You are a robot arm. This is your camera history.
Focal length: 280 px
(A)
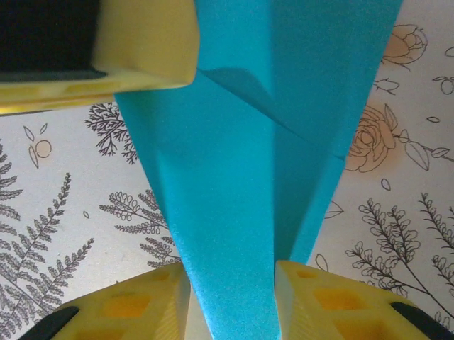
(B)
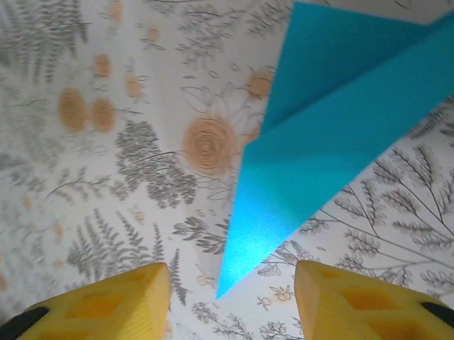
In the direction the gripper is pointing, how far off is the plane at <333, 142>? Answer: About 2.1 in.
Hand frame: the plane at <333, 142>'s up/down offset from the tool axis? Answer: Up by 1.1 in.
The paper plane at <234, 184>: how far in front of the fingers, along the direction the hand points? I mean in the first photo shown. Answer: About 0.7 in.
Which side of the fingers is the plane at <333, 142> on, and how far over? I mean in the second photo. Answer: Right by 1.9 in.
